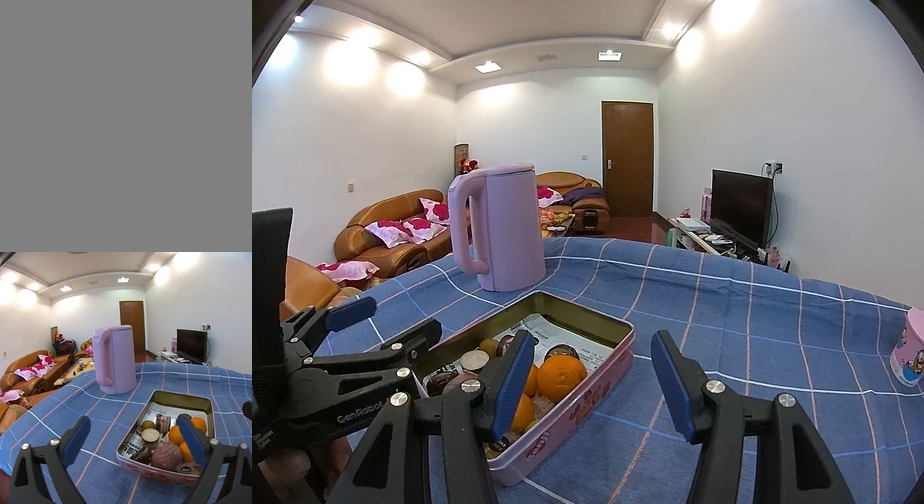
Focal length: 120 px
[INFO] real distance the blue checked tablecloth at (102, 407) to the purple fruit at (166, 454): 0.8 feet.
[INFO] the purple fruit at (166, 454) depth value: 0.4 feet.
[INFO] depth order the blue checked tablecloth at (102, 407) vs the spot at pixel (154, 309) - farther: The spot at pixel (154, 309).
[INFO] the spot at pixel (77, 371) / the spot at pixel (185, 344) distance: 5.9 feet.
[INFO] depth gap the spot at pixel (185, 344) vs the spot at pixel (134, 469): 5.4 feet.
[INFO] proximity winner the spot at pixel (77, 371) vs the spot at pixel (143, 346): The spot at pixel (77, 371).
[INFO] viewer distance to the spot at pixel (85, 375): 1.6 feet.
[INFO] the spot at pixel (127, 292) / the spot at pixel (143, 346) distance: 7.3 feet.
